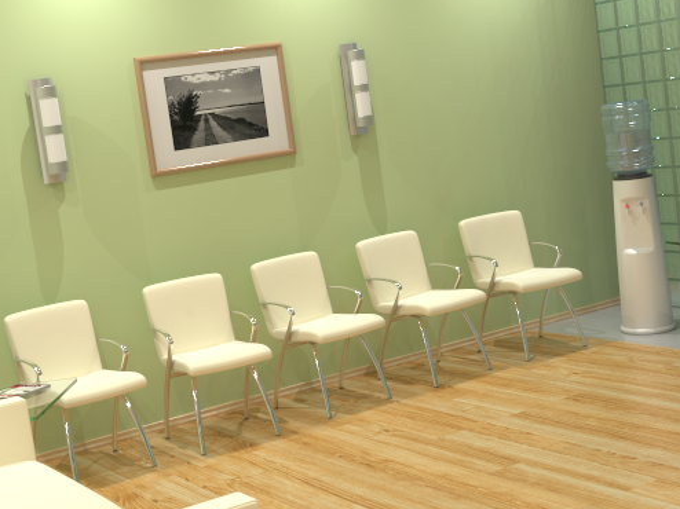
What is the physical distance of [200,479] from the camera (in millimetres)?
6095

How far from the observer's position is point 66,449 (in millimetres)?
6853

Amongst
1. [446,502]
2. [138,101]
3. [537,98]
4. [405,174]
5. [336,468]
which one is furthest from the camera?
[537,98]

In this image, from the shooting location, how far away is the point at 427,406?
274 inches

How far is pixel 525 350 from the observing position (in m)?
7.74

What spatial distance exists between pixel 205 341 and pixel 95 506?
282 centimetres

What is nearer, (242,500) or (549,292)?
(242,500)

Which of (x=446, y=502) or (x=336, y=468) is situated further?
(x=336, y=468)

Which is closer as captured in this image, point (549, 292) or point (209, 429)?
point (209, 429)

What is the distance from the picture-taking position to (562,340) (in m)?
8.20

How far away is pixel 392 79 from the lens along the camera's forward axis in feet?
26.2

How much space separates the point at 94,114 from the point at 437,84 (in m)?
2.45

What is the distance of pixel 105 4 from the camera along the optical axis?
22.6 ft

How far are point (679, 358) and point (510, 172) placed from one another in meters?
1.89

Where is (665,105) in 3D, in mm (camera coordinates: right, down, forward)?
(2226, -1025, 8522)

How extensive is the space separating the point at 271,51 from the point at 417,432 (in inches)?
101

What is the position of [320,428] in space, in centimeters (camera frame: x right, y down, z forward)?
(-11, 96, 677)

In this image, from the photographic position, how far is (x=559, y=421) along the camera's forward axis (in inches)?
250

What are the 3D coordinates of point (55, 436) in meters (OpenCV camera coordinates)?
(-1.61, 1.03, 6.82)

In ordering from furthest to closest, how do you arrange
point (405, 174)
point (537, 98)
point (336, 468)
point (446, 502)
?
point (537, 98), point (405, 174), point (336, 468), point (446, 502)

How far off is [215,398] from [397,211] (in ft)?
5.76

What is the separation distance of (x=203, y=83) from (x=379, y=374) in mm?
2024

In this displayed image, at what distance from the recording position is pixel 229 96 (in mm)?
7346
